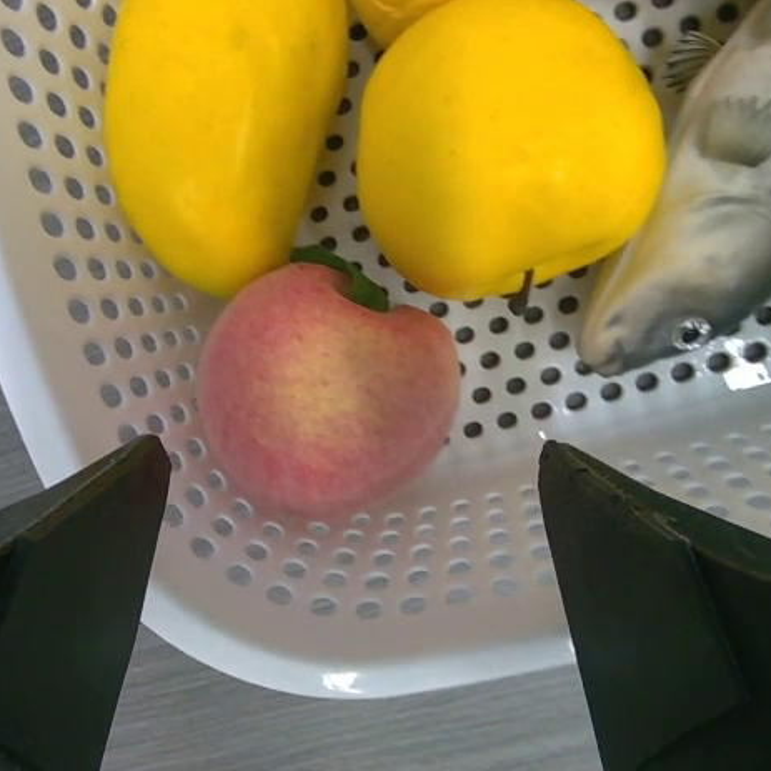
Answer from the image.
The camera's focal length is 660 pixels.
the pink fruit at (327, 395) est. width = 7 cm
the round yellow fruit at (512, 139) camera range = 15 cm
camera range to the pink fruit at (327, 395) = 15 cm
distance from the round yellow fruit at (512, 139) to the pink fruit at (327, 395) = 7 cm
